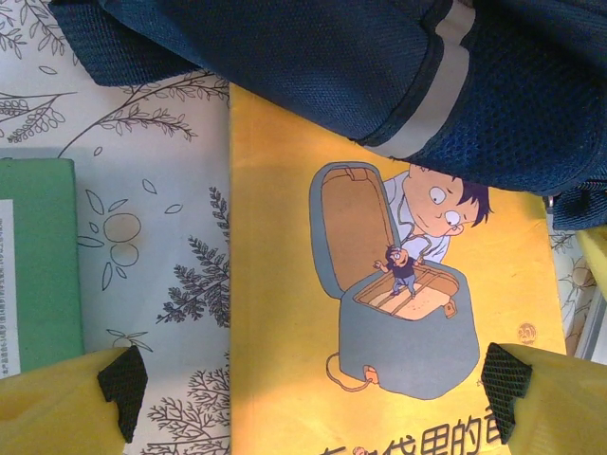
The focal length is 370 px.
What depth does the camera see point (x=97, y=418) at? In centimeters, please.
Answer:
7.5 centimeters
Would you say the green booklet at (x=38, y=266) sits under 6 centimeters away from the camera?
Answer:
No
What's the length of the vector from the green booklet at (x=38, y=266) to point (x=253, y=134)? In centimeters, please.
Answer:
8.4 centimeters
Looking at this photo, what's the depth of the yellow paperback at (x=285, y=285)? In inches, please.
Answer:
5.4 inches
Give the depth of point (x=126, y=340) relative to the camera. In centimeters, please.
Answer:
13.4 centimeters
